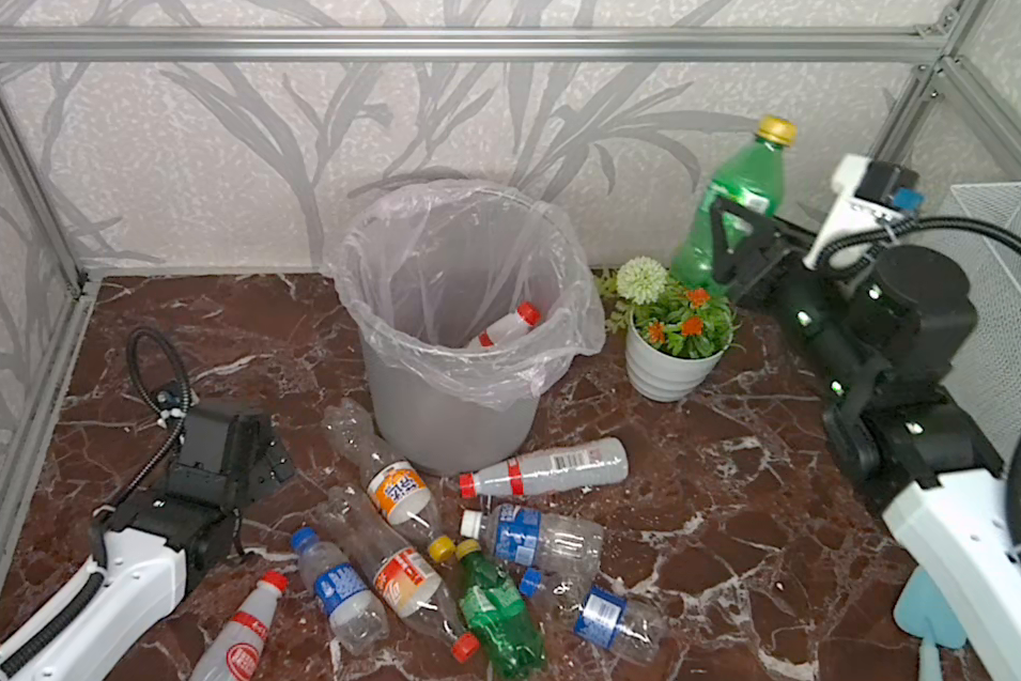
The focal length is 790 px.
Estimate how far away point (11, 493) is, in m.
1.031
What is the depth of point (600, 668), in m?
0.855
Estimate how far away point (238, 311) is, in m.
1.199
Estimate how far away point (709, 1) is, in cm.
94.7
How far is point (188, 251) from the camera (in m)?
1.246
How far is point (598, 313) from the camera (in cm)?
87.2
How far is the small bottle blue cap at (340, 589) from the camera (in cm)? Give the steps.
Edges: (305, 525), (375, 653)
True span ≈ 16.8 cm
Span in the image = √((375 − 305)² + (653 − 525)²) = 146 px
Distance = focal length × true span ÷ span in the image = 790 × 16.8 ÷ 146 = 90.9 cm
